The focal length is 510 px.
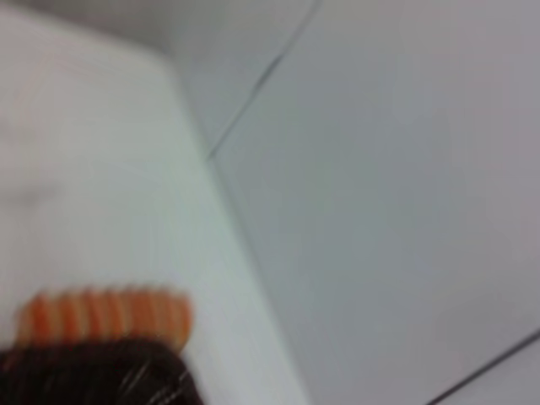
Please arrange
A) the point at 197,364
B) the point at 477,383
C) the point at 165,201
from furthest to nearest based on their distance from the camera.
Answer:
the point at 165,201 → the point at 197,364 → the point at 477,383

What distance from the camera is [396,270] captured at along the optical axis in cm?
44.9

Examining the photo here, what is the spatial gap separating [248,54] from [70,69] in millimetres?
233

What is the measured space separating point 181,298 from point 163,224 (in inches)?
5.30

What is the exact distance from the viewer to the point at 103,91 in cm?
66.9

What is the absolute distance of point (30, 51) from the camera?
24.90 inches

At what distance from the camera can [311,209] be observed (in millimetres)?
528

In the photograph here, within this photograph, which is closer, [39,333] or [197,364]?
[39,333]

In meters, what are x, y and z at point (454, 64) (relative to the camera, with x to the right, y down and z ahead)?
(0.144, -0.112, 0.415)

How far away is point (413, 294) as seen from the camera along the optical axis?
1.431 feet

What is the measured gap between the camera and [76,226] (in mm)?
528

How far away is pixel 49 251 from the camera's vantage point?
19.26 inches

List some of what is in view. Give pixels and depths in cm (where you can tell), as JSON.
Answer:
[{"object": "bread", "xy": [105, 315], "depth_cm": 42.4}, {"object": "basket", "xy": [94, 375]}]

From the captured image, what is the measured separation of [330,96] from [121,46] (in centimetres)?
38.8

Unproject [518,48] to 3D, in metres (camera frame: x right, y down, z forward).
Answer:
(0.178, -0.114, 0.378)

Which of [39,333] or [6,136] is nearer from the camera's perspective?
[39,333]

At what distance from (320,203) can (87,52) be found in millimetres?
400

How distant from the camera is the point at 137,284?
512mm
